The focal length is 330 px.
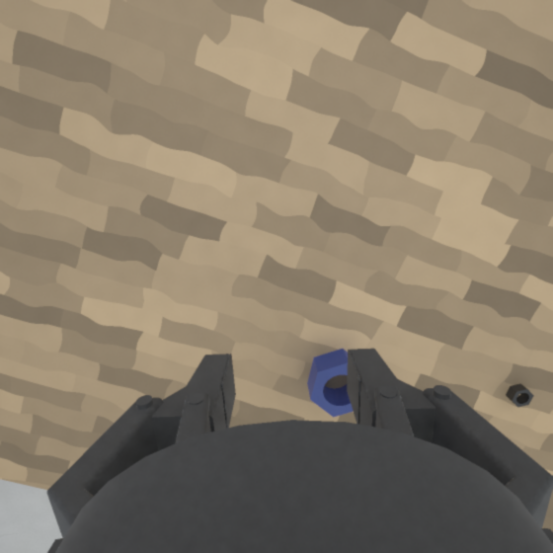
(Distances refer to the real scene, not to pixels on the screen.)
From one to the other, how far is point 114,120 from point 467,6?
5.56 inches

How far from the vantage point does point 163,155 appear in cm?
13.4

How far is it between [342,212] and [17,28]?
5.56 inches

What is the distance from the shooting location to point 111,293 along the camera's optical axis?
15.0 cm

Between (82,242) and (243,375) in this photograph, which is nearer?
(82,242)

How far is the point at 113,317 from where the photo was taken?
0.501ft

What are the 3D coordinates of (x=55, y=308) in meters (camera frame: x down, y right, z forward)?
(0.015, -0.102, 0.151)

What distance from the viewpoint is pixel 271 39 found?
0.404ft

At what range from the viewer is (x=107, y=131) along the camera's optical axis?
0.429ft

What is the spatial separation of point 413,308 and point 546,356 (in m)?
0.07

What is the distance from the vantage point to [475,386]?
16.8cm

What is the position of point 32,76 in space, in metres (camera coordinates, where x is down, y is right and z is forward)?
(-0.076, -0.093, 0.125)

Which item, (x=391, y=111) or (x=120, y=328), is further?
(x=120, y=328)

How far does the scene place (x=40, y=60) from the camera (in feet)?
0.41

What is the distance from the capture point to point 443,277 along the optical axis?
15.1 cm

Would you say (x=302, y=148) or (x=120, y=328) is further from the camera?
(x=120, y=328)
